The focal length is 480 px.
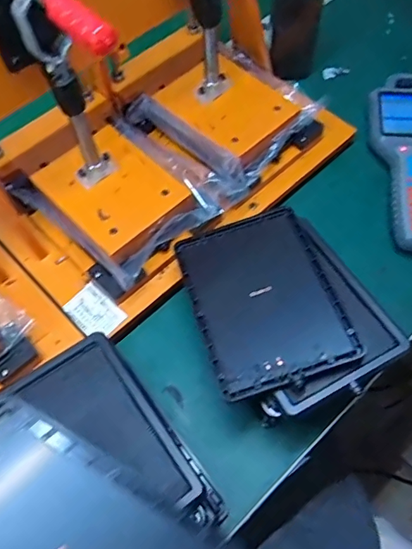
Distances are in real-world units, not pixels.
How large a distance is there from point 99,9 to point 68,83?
5.77 inches

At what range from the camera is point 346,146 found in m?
0.55

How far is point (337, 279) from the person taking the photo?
412mm

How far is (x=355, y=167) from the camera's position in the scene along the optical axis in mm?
544

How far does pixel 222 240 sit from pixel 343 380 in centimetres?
16.6

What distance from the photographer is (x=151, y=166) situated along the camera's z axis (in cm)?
48.4

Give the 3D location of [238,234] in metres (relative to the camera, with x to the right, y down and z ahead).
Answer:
(0.031, -0.037, 0.448)

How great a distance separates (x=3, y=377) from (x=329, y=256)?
304 millimetres

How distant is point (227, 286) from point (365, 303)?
11.8 cm

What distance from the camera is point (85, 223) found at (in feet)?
1.48

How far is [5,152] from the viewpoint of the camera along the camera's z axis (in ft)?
1.65

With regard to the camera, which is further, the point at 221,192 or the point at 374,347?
the point at 221,192

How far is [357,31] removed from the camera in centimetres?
66.9

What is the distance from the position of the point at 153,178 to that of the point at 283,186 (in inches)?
5.67

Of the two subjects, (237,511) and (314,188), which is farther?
(314,188)

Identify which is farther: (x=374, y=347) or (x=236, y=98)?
(x=236, y=98)

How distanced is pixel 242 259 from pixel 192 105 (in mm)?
196

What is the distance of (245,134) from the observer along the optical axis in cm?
50.2

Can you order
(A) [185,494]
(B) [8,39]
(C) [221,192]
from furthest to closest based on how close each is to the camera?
(C) [221,192], (B) [8,39], (A) [185,494]

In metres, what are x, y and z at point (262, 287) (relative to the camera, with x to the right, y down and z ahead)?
(0.049, 0.011, 0.413)

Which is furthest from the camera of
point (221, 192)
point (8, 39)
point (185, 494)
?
point (221, 192)

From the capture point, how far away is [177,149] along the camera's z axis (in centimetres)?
53.3

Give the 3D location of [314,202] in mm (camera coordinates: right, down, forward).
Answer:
(120, -78, 525)
